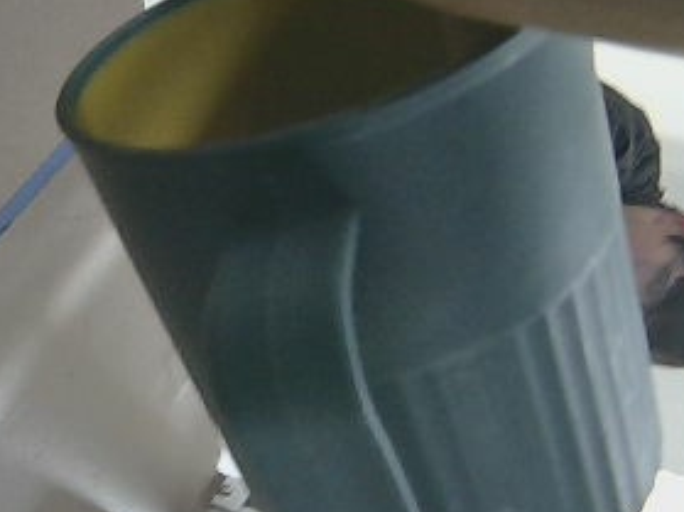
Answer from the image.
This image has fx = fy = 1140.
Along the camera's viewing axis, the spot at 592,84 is 0.167 metres out.
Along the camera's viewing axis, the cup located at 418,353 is 0.165 metres out.
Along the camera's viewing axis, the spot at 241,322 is 0.138 metres out.
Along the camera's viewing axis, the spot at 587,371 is 0.181 metres out.
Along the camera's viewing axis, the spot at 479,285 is 0.162 metres out.
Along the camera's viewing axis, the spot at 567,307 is 0.173 metres out.
